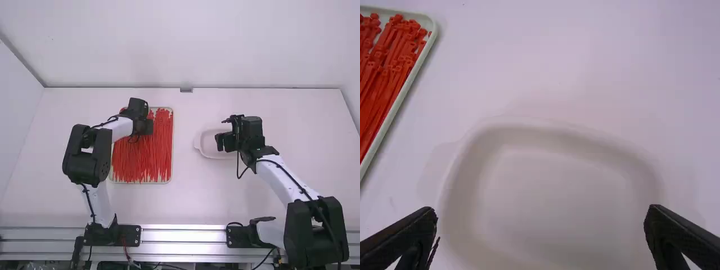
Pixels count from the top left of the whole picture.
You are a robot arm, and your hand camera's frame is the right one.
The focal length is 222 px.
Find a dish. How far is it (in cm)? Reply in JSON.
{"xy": [551, 191], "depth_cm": 22.0}
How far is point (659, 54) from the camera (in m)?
0.266
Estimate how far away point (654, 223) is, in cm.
8.8
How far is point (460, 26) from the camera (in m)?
0.314
